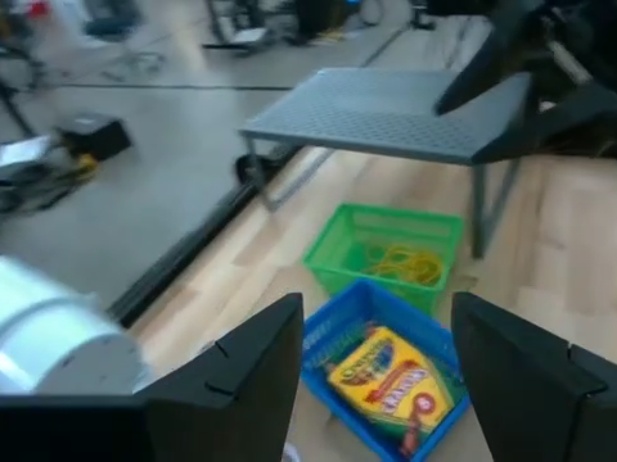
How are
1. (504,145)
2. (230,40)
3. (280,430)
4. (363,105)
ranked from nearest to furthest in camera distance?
(280,430)
(504,145)
(363,105)
(230,40)

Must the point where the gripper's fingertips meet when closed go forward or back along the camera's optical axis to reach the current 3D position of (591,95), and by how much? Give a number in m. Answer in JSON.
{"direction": "forward", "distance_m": 0.107}

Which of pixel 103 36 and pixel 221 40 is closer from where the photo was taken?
pixel 103 36

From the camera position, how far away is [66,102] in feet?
14.21

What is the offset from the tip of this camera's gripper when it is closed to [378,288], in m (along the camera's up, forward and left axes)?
(-0.035, 0.286, -0.049)

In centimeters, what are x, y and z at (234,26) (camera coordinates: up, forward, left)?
(234.5, 483.9, 83.4)

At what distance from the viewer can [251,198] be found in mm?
671

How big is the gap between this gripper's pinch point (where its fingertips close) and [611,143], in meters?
0.21

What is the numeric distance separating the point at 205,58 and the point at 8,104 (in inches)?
87.93

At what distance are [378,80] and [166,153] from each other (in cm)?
271.1

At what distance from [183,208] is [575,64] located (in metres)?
2.34

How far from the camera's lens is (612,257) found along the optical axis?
1.427 feet

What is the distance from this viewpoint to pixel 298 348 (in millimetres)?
97

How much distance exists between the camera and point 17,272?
35.8 cm

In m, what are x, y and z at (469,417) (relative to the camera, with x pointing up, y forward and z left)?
(-0.157, 0.337, -0.136)

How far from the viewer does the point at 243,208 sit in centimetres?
65.8

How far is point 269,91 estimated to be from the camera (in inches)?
143.90

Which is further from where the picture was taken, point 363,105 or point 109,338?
point 363,105

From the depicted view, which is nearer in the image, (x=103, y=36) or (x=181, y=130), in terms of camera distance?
(x=181, y=130)

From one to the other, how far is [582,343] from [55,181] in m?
3.31

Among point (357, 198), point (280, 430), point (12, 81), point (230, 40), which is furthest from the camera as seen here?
point (230, 40)

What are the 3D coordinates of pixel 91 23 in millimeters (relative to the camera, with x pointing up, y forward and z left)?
(1988, 4145, 2063)

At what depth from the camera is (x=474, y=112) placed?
1.536ft

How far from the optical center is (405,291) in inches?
15.95

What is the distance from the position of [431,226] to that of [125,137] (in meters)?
3.13

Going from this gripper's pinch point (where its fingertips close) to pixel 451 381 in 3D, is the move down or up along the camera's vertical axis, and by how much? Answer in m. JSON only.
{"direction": "down", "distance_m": 0.105}

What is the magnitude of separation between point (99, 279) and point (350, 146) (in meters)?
1.93
